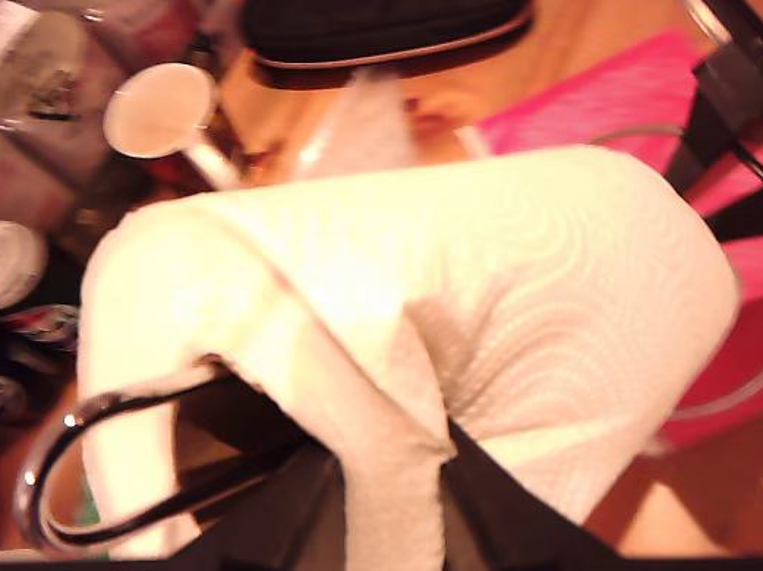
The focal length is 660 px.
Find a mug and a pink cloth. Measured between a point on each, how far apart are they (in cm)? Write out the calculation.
Mug: pixel (166, 113), depth ≈ 47.8 cm
Pink cloth: pixel (643, 87), depth ≈ 46.4 cm
Difference across the image ≈ 33.8 cm
Depth difference = 47.8 − 46.4 = 1.4 cm
Distance = √(difference across the image² + depth difference²) = √(33.8² + 1.4²) = 33.8 cm
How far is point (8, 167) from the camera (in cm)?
45.7
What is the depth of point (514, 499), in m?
0.092
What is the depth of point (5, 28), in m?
0.494
